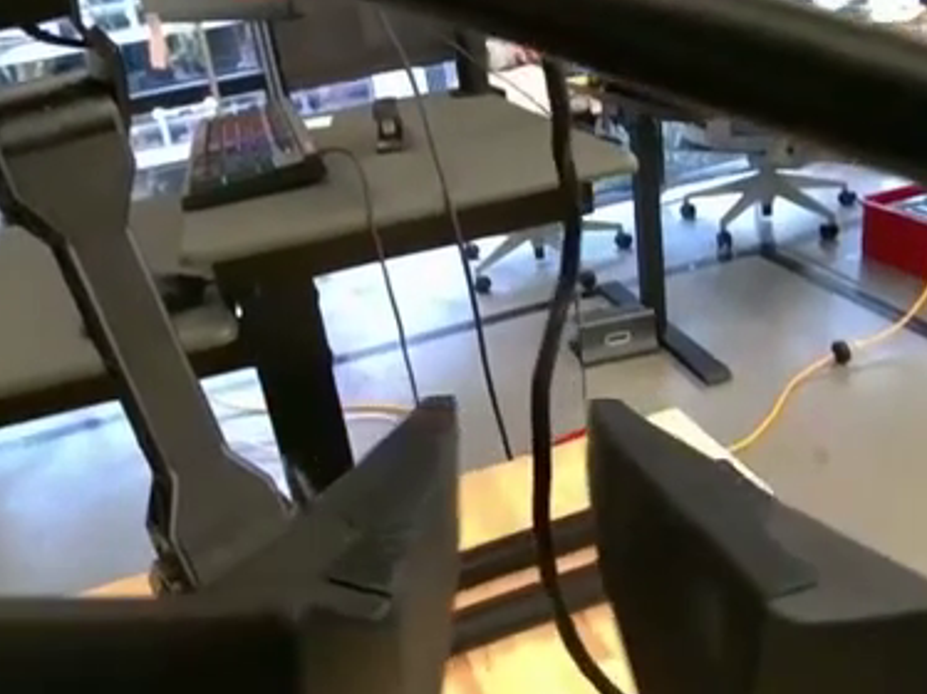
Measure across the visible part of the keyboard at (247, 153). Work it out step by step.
Physical size ≈ 14.5 cm
Edge pixels: (188, 167), (312, 139)
Size in pixels = √((312 − 188)² + (167 − 139)²) = 127 px
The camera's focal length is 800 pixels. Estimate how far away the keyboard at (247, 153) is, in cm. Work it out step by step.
Distance = focal length × physical size / size in pixels = 800 × 14.5 / 127 = 91.3 cm
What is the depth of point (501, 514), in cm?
65.1
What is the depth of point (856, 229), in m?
2.956
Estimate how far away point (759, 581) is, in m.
0.060
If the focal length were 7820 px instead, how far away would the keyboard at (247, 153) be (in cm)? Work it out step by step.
Distance = focal length × physical size / size in pixels = 7820 × 14.5 / 127 = 892.8 cm
